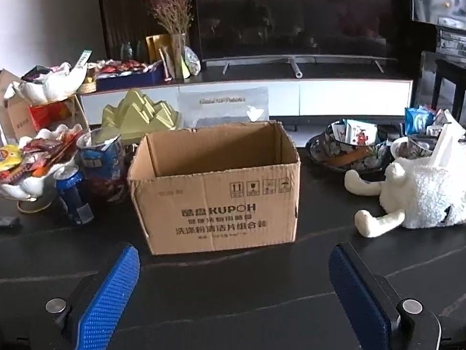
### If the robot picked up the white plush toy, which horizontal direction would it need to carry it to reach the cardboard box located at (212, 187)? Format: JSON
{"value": "left"}

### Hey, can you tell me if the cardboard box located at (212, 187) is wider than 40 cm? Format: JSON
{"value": false}

